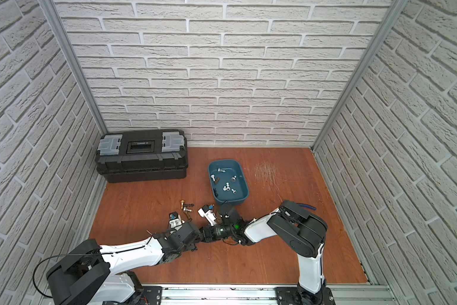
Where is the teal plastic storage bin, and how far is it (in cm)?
(230, 185), 105.7 cm
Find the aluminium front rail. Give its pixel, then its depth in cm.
(194, 300), 76.7 cm
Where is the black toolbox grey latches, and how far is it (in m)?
(126, 155), 0.948 m
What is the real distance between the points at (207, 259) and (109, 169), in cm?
58.2
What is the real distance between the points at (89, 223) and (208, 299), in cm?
60.1
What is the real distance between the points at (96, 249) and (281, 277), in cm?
67.3
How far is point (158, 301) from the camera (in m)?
0.746
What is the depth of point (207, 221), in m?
0.846
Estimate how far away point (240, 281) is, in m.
0.800
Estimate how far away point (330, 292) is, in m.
0.768
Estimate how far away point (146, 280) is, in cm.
79.8
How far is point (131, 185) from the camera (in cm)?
106.3
